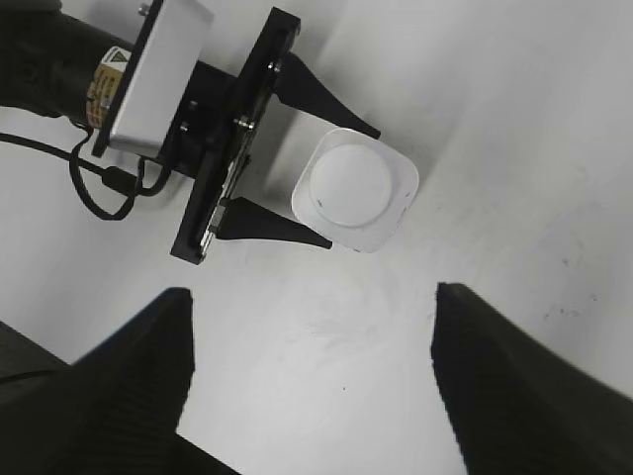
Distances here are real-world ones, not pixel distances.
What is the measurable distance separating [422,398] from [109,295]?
0.243 metres

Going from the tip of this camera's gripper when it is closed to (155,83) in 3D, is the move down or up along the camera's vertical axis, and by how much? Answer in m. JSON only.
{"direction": "up", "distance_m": 0.083}

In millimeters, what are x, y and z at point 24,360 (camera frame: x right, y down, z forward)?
(-238, 114, 395)

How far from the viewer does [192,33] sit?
20.8 cm

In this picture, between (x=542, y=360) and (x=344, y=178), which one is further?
(x=344, y=178)

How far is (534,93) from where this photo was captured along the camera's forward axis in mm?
328

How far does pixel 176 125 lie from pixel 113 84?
0.123 ft

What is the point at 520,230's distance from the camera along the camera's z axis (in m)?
0.326

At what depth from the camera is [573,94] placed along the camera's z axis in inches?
12.76

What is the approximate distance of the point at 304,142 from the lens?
353mm

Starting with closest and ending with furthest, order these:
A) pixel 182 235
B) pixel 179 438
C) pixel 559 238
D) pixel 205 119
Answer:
pixel 205 119 → pixel 182 235 → pixel 559 238 → pixel 179 438

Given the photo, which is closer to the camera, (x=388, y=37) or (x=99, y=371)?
(x=99, y=371)

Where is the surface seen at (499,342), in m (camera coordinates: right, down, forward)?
(0.033, 0.023, 0.089)

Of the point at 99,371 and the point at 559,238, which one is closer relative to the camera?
the point at 99,371

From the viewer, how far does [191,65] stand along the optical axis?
211 mm

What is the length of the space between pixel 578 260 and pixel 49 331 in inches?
15.23

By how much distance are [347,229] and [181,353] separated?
14.2 cm

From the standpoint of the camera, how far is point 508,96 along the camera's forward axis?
33.1 cm

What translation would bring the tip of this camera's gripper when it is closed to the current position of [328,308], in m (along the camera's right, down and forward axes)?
(0.008, 0.038, 0.224)

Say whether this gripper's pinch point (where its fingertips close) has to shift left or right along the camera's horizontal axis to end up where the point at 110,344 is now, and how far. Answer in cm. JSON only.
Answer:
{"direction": "left", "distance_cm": 3.7}

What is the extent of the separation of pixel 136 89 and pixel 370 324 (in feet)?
0.712

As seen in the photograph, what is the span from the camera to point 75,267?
1.241 ft

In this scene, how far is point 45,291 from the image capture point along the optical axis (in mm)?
382

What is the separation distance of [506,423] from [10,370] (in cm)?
43.5

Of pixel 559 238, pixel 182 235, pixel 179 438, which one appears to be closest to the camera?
pixel 182 235

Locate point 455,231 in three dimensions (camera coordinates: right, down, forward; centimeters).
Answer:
(9.4, 0.8, 33.3)

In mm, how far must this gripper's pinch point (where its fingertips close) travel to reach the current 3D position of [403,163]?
147
